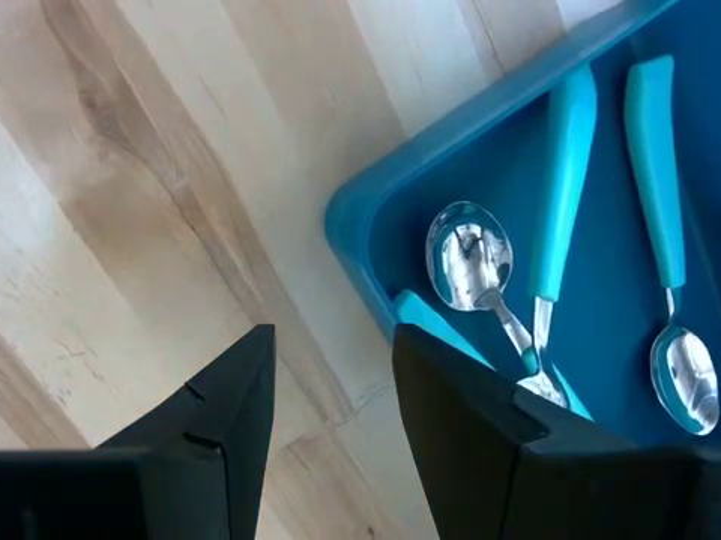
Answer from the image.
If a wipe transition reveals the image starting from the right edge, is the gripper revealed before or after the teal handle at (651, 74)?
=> After.
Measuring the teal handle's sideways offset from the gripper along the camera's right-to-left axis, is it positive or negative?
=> Negative.
